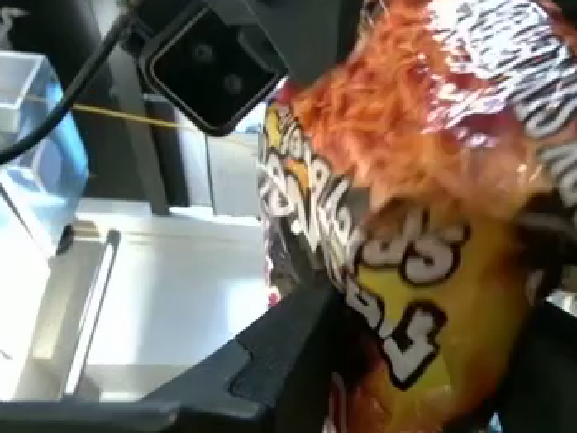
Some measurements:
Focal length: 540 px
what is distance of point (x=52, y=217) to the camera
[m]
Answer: Its depth is about 4.090m.
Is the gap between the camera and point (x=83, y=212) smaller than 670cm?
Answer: Yes.
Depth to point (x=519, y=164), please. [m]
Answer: 0.070m.
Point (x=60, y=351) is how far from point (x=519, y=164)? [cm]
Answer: It comes to 460.3cm.
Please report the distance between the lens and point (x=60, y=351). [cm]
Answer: Close to 422.7cm.
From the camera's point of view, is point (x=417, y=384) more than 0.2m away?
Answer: No.
